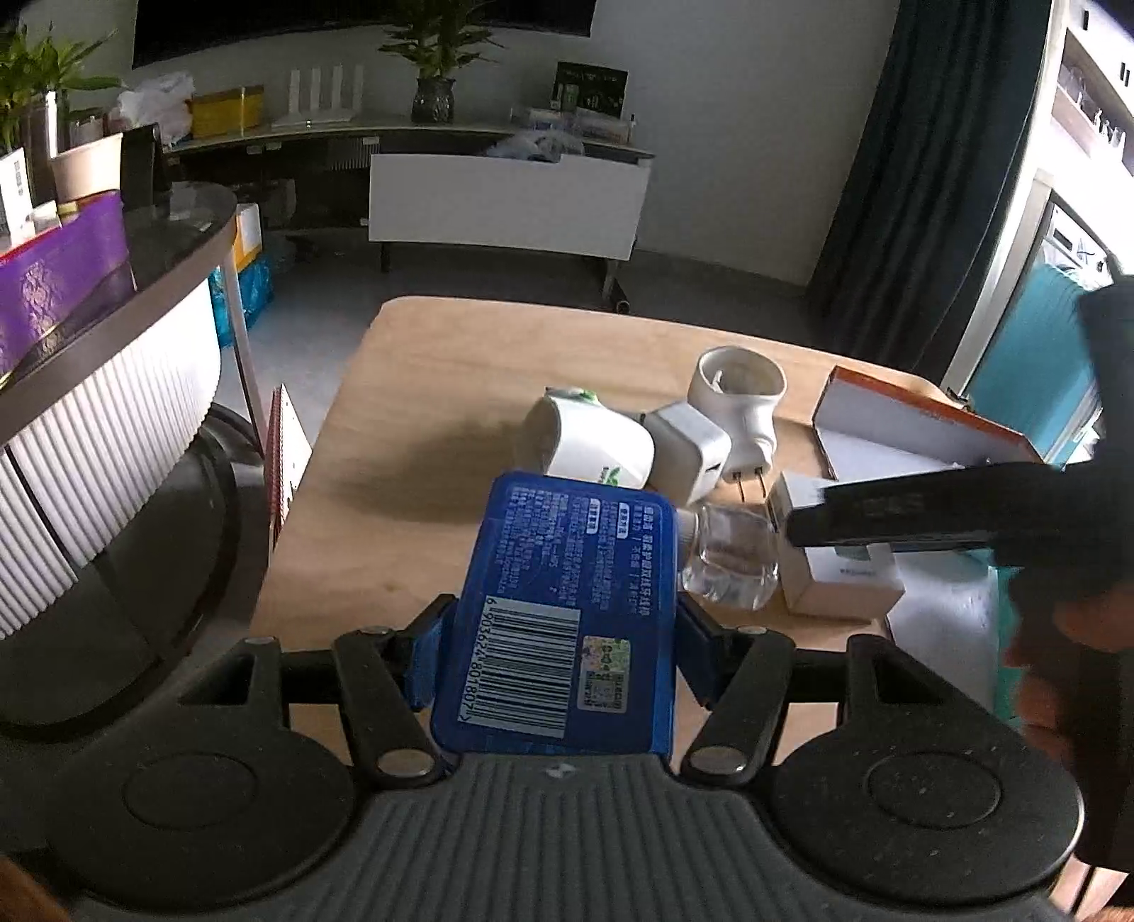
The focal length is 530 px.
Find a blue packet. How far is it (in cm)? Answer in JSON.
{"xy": [557, 642], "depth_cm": 12.7}
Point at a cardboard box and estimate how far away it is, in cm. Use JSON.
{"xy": [856, 584], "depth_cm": 21.4}
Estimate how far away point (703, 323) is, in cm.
136.4
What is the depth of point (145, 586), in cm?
51.5
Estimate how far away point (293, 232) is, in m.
1.13
